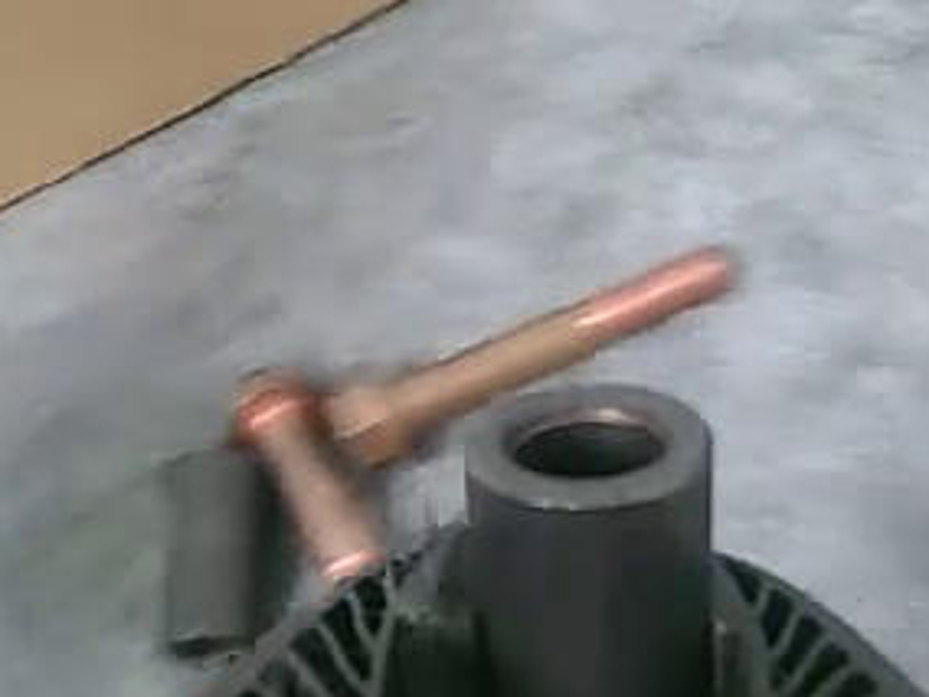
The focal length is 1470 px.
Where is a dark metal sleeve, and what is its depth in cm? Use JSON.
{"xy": [587, 551], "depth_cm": 11.1}
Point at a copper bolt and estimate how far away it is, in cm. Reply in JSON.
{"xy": [374, 420], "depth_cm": 25.4}
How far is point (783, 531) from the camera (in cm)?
24.8
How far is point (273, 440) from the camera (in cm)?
25.7
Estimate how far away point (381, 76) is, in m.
0.31
